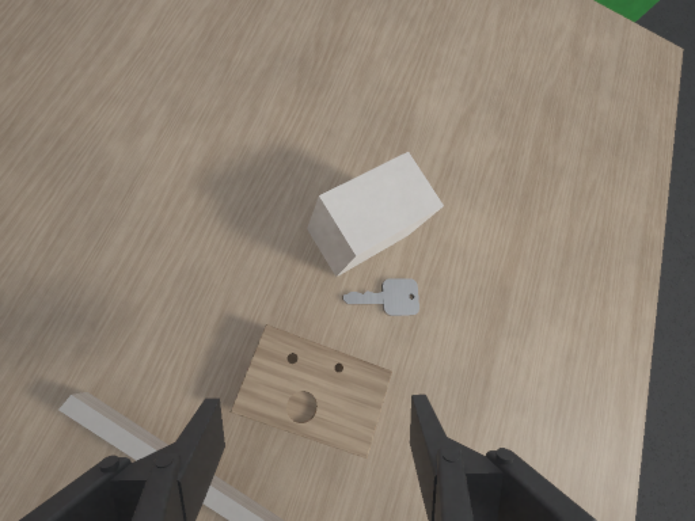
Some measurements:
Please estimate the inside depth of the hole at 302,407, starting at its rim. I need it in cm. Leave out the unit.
0.5
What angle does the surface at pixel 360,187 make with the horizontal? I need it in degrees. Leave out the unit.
0
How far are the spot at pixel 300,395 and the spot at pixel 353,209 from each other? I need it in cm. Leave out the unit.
11.0
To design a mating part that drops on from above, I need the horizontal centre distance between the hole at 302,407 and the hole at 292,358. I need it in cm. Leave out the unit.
2.7
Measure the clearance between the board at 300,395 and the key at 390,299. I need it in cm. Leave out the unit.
3.2
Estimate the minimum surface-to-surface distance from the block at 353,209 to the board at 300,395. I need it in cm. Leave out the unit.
4.6
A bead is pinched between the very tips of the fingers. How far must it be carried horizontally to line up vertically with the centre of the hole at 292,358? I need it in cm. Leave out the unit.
2.2
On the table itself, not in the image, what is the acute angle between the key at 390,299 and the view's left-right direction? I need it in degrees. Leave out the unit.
2
